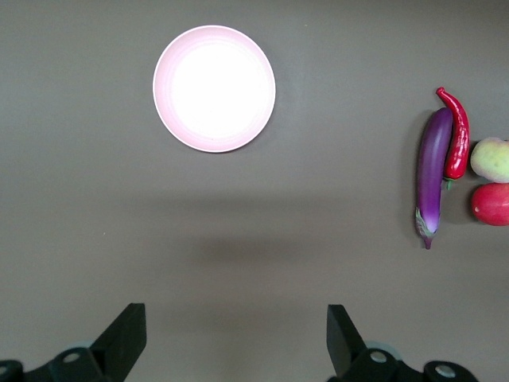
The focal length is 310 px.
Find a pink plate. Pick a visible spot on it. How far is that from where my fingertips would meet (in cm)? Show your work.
Where the fingertips would meet: pixel (237, 311), depth: about 16.4 cm
Pink plate: pixel (215, 83), depth: about 50.9 cm
Ahead = object depth - fingertip depth = 50.9 - 16.4 = 34.5 cm
Right of the fingertips: about -5.9 cm
Down from the fingertips: about -24.5 cm
Total distance = sqrt(ahead^2 + right^2 + down^2) = sqrt(34.5^2 + (-5.9)^2 + (-24.5)^2) = 42.7 cm
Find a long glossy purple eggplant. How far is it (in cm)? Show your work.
Position in the image: (437, 134)
Edges: (422, 237), (440, 109)
Size in pixels = sqrt((440 - 422)^2 + (237 - 109)^2) = 129 px
Real size: about 22.7 cm
Distance = focal length * real size / size in pixels = 310 * 22.7 / 129 = 54.6 cm
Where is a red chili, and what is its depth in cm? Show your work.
Position in the image: (455, 169)
Edges: (451, 94), (459, 178)
Size in pixels = sqrt((459 - 451)^2 + (178 - 94)^2) = 84 px
Real size: about 14.4 cm
Distance = focal length * real size / size in pixels = 310 * 14.4 / 84 = 53.1 cm
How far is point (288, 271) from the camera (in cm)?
57.8
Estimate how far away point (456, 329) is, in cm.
60.8
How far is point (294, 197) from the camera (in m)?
0.55
